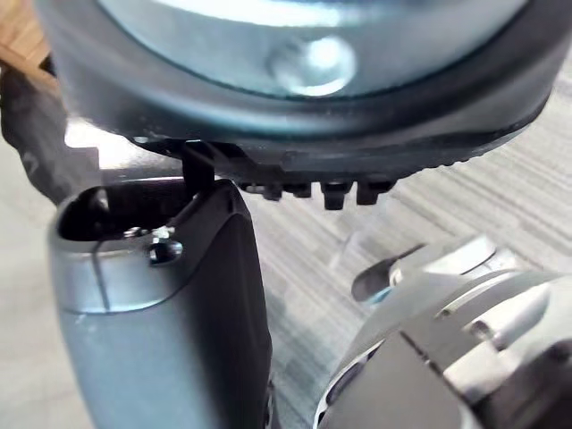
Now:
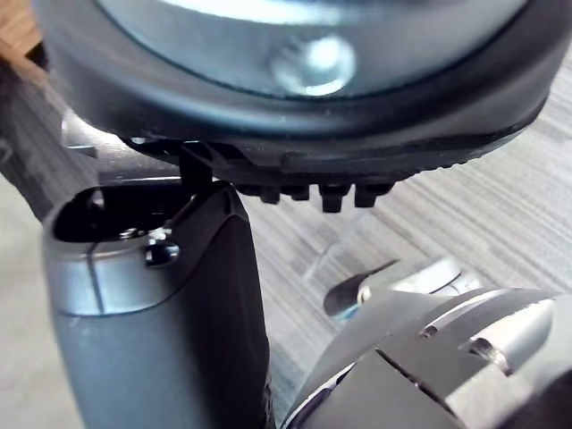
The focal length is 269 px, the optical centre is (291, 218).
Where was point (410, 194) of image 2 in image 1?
[433, 174]
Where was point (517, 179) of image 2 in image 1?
[546, 150]
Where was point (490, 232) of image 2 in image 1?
[519, 208]
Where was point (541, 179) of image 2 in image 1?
[571, 148]
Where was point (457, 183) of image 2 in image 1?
[482, 159]
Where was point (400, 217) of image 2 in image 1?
[424, 199]
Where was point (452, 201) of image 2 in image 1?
[478, 178]
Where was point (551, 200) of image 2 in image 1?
out of view
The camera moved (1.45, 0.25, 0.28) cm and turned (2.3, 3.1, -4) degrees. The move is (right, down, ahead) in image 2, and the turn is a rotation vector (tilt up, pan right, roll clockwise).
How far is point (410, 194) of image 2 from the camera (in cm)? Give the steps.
Same point in image 1: (433, 174)
Lens distortion: small
With the camera's turn undone = (433, 174) rotated by (-2.3, -3.1, 4) degrees = (416, 195)
Parallax in x = 416 - 410 = 6 px, too small to triangulate
Depth ≈ 57.6 cm
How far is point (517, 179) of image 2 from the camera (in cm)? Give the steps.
Same point in image 1: (546, 150)
Lens distortion: small
With the camera's turn undone = (546, 150) rotated by (-2.3, -3.1, 4) degrees = (521, 181)
Parallax in x = 521 - 517 = 4 px, too small to triangulate
Depth ≈ 54.0 cm
